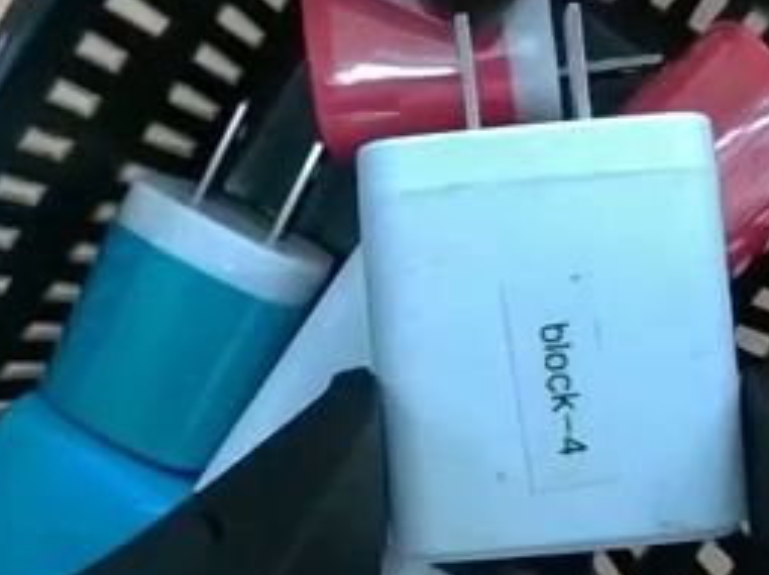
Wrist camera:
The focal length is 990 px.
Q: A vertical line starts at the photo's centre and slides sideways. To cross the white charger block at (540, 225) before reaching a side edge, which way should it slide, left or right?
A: right
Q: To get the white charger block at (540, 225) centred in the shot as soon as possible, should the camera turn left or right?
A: right
